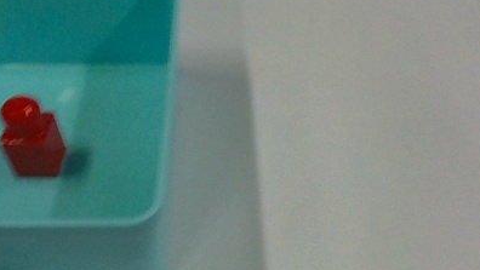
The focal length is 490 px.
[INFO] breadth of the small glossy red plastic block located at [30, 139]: 3.8 cm
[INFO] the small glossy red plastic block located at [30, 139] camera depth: 31.2 cm
